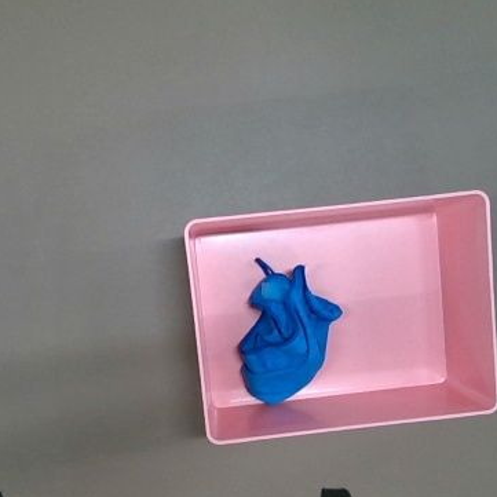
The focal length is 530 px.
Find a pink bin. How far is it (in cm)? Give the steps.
Location: (405, 263)
Opposite edges: (196, 333), (493, 300)
Size in the image = √((493 - 196)² + (333 - 300)²) = 299 px
Real size ≈ 33.2 cm
Distance from the camera = focal length · real size / size in the image = 530 · 33.2 / 299 = 58.8 cm
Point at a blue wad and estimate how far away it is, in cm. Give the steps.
Location: (282, 351)
Opposite edges: (275, 402), (303, 266)
Size in the image = √((303 - 275)² + (402 - 266)²) = 139 px
Real size ≈ 16.8 cm
Distance from the camera = focal length · real size / size in the image = 530 · 16.8 / 139 = 64.1 cm
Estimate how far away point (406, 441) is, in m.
0.675
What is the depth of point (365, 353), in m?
0.665
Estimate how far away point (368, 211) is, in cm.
61.7
